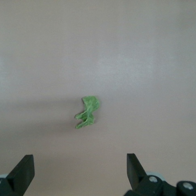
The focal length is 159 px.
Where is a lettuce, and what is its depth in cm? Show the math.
Location: (88, 112)
Edges: (81, 127), (92, 96)
Apparent size = √((92 − 81)² + (127 − 96)²) = 33 px
Actual size ≈ 12.1 cm
Depth = focal length × actual size ÷ apparent size = 159 × 12.1 ÷ 33 = 58.3 cm
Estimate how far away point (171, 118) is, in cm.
57.9
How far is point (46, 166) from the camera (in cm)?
60.1
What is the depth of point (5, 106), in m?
0.580
